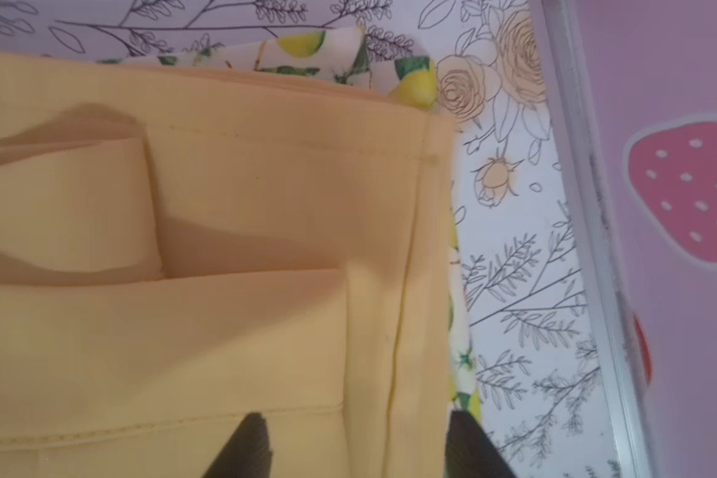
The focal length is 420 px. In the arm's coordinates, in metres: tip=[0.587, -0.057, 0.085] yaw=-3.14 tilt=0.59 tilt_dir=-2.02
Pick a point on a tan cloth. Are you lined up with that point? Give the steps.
Tan cloth: pixel (297, 178)
Spot straight below the gripper: (330, 390)
Gap right in the image: about -0.011 m
Gap up in the image: about 0.060 m
Image right, in the arm's axes = (cos(yaw), sin(yaw)) = (cos(-3.14), sin(-3.14)) = (-1.000, -0.002)
Image up, in the arm's axes = (-sin(yaw), cos(yaw)) = (0.002, -1.000)
Move = gap right * image right + gap up * image up = -0.011 * (-1.000, -0.002) + 0.060 * (0.002, -1.000) = (0.011, -0.060) m
New position = tip + move = (0.587, -0.057) + (0.011, -0.060) = (0.598, -0.117) m
Length of the move = sqrt(0.011^2 + (-0.060)^2) = 0.061 m
Lined up (within 0.02 m)? 0.061 >= 0.02, so no
